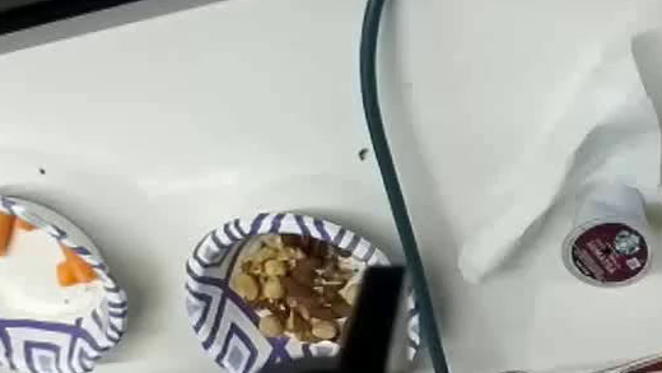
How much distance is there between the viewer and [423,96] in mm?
513

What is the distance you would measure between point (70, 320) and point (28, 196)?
98mm

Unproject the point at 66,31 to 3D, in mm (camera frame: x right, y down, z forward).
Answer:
(-147, -88, 567)

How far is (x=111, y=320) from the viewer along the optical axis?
2.139 ft

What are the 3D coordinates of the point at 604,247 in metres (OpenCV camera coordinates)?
(0.145, 0.032, 0.480)

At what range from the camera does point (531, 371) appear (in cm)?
60.6

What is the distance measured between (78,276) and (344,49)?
0.27m

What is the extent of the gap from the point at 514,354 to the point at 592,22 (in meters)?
0.24

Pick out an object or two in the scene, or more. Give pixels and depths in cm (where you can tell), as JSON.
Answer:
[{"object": "crumpled white napkin", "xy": [595, 155], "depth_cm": 47.8}, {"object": "teal cable", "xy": [371, 66]}, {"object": "coffee pod", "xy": [611, 251], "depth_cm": 48.0}]

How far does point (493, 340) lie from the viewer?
60.1 cm

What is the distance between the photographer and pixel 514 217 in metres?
0.50

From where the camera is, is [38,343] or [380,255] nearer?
[380,255]

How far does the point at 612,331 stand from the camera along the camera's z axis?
569 mm

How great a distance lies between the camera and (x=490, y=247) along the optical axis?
1.683ft

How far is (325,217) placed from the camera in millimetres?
581

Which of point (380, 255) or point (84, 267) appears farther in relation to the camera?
point (84, 267)

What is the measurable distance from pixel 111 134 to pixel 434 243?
20.5cm

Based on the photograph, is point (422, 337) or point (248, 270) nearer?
point (422, 337)
